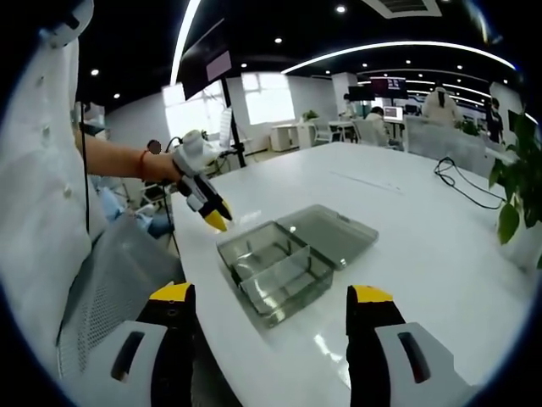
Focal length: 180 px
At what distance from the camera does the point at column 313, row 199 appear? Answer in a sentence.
The range from the camera to the point at column 313, row 199 is 48.1 centimetres.

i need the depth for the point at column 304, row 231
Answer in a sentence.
The camera sees the point at column 304, row 231 at a depth of 32.0 centimetres.

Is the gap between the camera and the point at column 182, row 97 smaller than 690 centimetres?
Yep

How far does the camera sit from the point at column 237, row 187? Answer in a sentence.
From the viewpoint of this photo, the point at column 237, row 187 is 66.2 centimetres away.

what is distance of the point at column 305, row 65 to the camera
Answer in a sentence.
The point at column 305, row 65 has a depth from the camera of 425.0 centimetres.

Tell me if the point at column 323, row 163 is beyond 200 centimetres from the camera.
Nope

